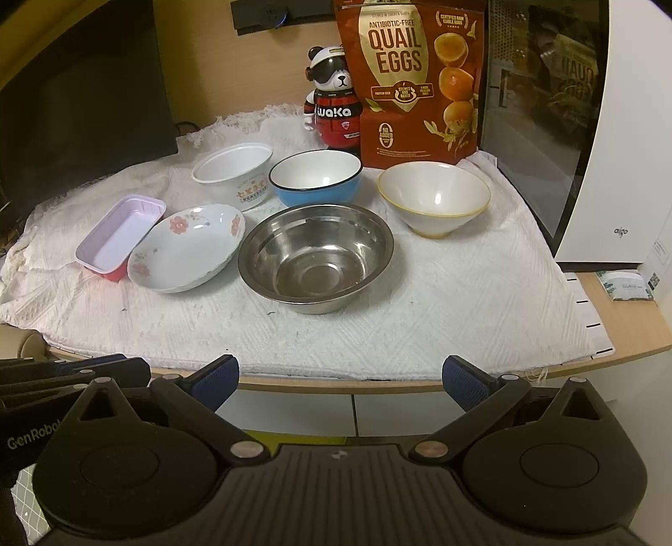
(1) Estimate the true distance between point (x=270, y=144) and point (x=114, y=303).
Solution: 43.7 centimetres.
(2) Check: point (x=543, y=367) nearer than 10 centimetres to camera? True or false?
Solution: False.
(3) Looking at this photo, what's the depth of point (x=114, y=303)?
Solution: 36.5 centimetres.
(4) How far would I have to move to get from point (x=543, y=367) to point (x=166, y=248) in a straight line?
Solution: 53.3 centimetres.
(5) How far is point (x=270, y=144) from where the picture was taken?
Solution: 59.9 centimetres.
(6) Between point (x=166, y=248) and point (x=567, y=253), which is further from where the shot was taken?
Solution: Point (x=166, y=248).
